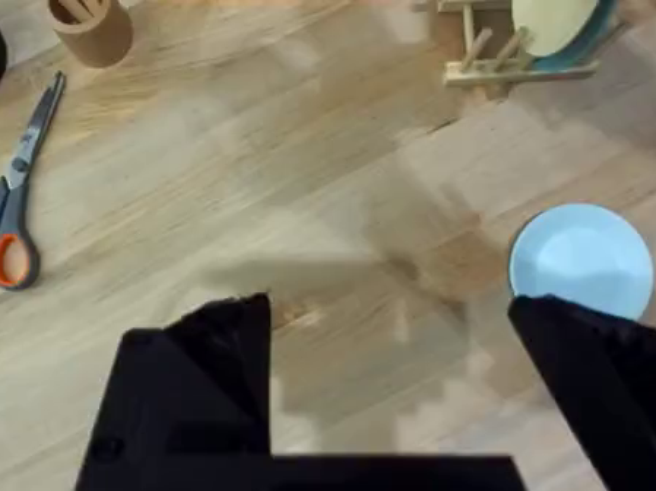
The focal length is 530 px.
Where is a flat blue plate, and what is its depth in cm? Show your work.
Pixel: (580, 263)
Opposite edges: (515, 242), (654, 270)
Apparent span = √((654 - 515)² + (270 - 242)²) = 142 px
Physical span ≈ 11.3 cm
Depth = focal length · physical span / apparent span = 530 · 11.3 / 142 = 42.2 cm
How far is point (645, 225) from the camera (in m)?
0.445
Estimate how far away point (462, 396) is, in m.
0.437
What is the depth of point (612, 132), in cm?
45.4
